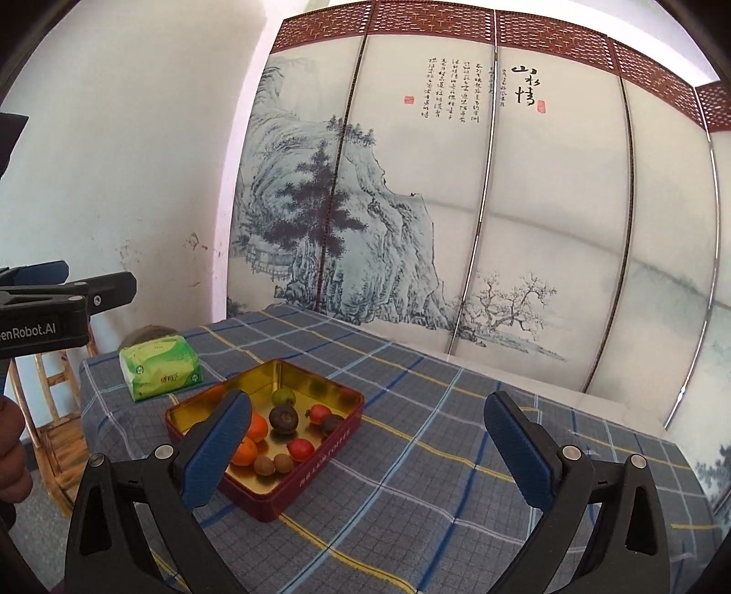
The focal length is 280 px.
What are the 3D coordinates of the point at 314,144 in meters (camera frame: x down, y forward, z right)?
(-0.601, 0.884, -0.191)

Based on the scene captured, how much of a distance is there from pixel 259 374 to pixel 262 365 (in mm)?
15

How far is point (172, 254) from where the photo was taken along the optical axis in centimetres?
94.5

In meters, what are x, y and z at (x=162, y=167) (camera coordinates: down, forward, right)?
(-0.549, 0.767, -0.783)

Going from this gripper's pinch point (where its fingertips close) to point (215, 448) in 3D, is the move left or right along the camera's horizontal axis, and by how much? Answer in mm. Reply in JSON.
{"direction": "left", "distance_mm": 50}

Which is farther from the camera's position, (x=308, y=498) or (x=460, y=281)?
(x=460, y=281)

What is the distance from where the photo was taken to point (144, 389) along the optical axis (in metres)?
0.315

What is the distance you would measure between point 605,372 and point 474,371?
1.614 ft

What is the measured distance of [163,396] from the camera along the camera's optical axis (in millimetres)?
322

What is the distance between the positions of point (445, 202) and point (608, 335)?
67.2 cm

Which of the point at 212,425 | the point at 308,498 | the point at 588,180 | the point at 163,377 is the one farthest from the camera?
the point at 588,180

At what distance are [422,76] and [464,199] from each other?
48.7 centimetres

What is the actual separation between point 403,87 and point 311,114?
0.355 meters

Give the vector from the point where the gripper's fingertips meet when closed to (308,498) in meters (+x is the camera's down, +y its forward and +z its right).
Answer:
(0.173, 0.128, -0.066)

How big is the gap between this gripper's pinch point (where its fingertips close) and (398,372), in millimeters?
488

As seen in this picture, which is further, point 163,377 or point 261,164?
point 261,164

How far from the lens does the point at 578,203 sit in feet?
2.050

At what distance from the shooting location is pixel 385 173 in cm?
83.4

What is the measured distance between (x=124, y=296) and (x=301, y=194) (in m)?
0.929

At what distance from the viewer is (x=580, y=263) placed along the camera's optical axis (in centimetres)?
65.1

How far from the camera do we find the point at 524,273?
2.429 feet

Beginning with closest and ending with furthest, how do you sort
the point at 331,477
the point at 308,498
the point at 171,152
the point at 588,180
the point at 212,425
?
1. the point at 212,425
2. the point at 308,498
3. the point at 331,477
4. the point at 588,180
5. the point at 171,152

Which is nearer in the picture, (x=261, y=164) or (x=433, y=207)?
(x=433, y=207)

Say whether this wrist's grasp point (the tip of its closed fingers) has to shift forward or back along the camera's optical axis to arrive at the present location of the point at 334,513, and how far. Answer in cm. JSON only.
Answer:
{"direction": "forward", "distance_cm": 11.3}

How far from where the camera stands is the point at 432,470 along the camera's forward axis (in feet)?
1.077

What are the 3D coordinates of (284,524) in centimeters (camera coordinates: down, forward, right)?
(21.8, 21.6, -8.3)

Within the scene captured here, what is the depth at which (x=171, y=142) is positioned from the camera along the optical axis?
75.3cm
